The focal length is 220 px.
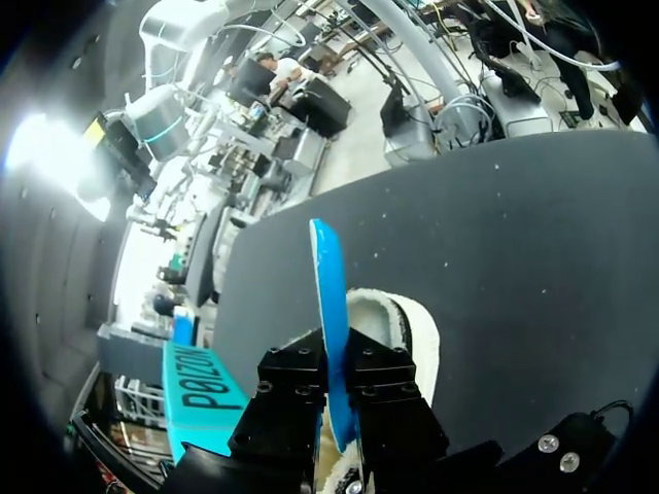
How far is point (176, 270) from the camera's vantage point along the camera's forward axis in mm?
3706

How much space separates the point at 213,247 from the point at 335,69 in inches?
163.23

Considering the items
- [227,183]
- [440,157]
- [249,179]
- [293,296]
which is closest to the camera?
[440,157]

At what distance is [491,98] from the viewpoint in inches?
21.88

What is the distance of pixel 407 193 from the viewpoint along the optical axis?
20.9 centimetres

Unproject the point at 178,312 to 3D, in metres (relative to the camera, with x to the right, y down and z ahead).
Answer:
(-1.209, 0.452, 1.303)

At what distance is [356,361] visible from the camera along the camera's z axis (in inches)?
3.11

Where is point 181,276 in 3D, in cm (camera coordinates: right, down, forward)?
(-323.1, 47.9, 369.9)

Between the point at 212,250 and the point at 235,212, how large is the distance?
0.276 meters

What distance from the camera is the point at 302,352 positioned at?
0.086 meters

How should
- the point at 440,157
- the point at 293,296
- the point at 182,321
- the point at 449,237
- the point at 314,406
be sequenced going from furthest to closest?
1. the point at 182,321
2. the point at 293,296
3. the point at 440,157
4. the point at 449,237
5. the point at 314,406

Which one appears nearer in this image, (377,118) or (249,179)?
(377,118)

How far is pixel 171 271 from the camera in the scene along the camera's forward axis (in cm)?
367.5

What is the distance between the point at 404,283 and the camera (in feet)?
0.600

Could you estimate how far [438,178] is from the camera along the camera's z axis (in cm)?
18.6

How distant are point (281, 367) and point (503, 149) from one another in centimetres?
23.1

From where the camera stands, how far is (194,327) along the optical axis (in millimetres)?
1057

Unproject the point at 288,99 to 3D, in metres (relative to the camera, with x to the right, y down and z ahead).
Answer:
(-0.468, -1.516, 1.713)

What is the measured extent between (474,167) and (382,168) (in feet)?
4.204

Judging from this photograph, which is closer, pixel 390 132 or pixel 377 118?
pixel 390 132

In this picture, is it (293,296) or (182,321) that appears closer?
(293,296)

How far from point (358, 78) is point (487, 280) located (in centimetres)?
312.8

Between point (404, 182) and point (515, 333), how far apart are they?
180 millimetres
